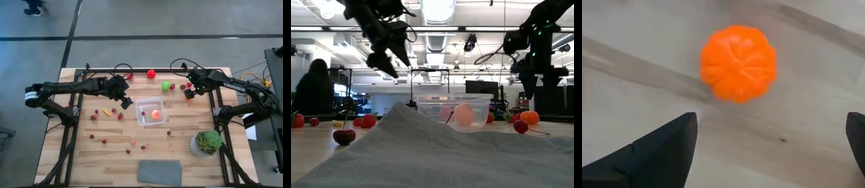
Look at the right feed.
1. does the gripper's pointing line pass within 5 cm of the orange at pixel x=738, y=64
Yes.
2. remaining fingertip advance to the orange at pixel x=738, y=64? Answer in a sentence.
Looking down the gripper's axis, the fingertips are behind the orange at pixel x=738, y=64 by 4.6 cm.
